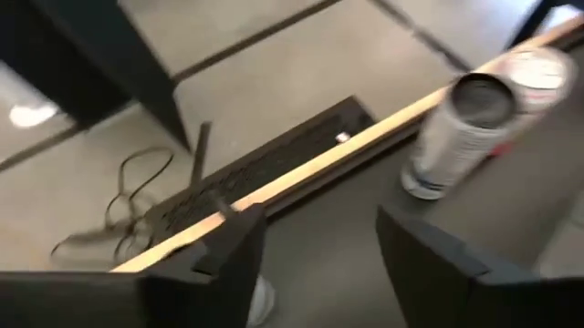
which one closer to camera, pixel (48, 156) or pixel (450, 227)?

pixel (450, 227)

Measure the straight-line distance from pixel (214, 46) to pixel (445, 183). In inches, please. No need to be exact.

70

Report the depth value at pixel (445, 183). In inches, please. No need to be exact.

12

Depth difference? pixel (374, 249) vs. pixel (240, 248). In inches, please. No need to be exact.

10

